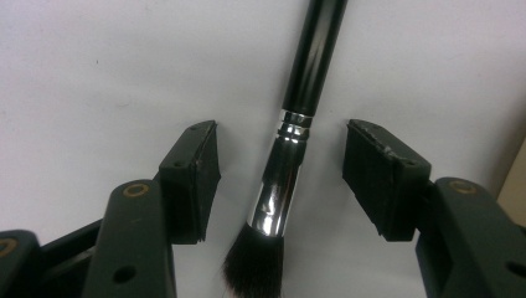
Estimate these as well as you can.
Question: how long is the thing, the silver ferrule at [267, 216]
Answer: About 4.7 cm

